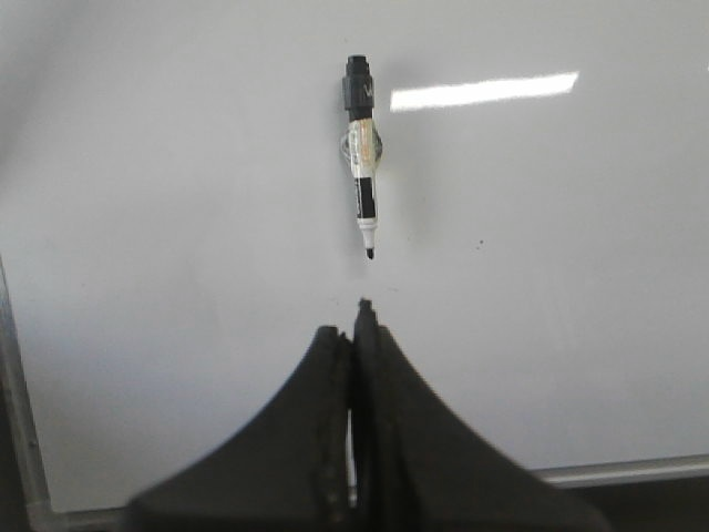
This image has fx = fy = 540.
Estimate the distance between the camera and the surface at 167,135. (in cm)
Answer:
40
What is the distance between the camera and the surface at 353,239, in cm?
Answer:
41
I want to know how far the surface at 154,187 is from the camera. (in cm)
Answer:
40
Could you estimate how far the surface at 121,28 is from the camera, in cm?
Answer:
38
